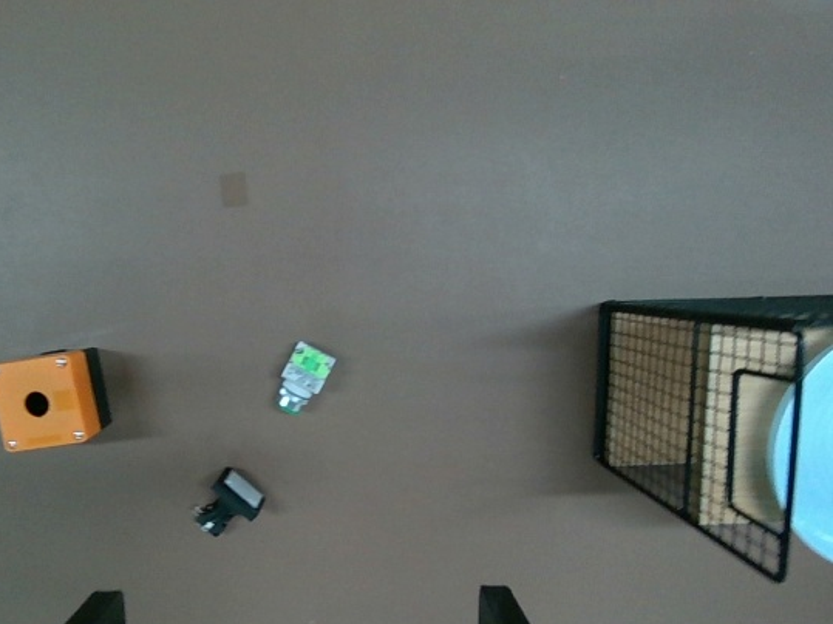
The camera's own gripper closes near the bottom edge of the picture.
(1) In order to align with the pale blue plate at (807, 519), should the arm translate left or right? Use a full sentence.
Solution: The side of the gripper that the pale blue plate is on is the right.
(2) In the direction the gripper is pointing, how far off is the pale blue plate (inches)? Use a full sentence.
Solution: The forward offset of the pale blue plate from the gripper's fingertips along the gripper's axis is 10.0 inches.
